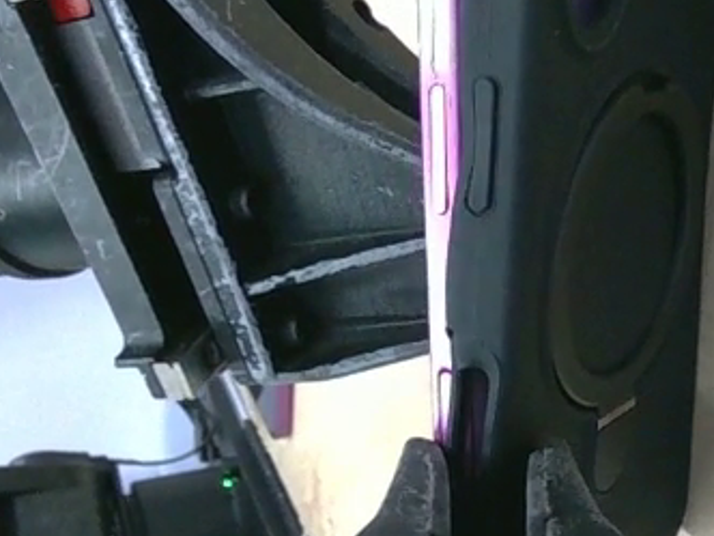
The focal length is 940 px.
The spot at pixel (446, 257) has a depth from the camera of 131 mm.
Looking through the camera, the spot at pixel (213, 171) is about 179 mm away.
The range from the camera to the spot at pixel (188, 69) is 175 mm.
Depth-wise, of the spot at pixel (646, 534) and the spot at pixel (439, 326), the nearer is the spot at pixel (439, 326).
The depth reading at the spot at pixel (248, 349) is 188 mm.
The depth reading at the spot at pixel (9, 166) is 202 mm.
